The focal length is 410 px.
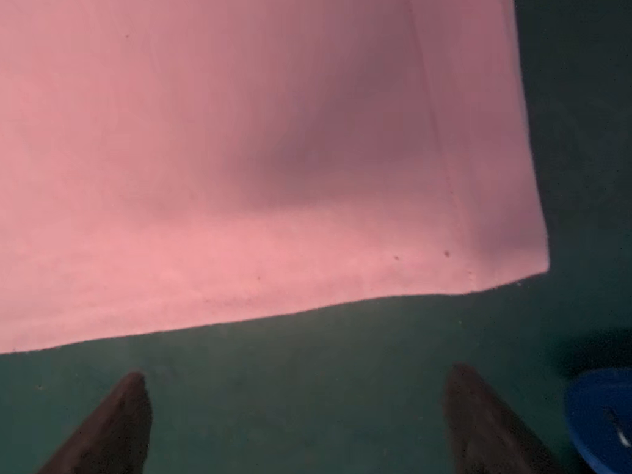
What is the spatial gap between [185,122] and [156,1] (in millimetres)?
33

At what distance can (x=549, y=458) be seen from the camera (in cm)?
7.7

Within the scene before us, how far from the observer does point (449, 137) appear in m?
0.12

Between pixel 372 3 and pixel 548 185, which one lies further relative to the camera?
pixel 548 185

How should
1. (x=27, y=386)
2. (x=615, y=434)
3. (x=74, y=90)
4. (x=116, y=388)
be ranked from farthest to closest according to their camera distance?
(x=27, y=386) → (x=615, y=434) → (x=74, y=90) → (x=116, y=388)

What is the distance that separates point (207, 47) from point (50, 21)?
0.05m

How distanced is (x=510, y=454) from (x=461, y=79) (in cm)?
8.2

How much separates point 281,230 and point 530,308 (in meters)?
0.08

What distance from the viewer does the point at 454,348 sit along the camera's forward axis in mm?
152

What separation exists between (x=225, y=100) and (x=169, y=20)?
0.085ft

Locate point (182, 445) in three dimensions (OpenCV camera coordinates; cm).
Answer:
(-5.5, 7.7, 17.8)

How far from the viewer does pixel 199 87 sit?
0.375 ft

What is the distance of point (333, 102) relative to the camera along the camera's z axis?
0.12 metres

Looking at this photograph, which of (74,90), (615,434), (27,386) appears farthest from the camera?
(27,386)

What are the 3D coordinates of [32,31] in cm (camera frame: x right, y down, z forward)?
(-8.3, -5.6, 10.7)

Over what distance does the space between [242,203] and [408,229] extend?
53 mm

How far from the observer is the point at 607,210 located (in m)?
0.13

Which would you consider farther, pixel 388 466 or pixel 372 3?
pixel 388 466

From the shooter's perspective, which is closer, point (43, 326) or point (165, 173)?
point (165, 173)

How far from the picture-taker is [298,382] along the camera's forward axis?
0.529 ft

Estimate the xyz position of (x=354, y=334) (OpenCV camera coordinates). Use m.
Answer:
(0.013, 0.030, 0.151)

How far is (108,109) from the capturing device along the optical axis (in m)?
0.12

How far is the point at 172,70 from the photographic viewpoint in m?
0.11
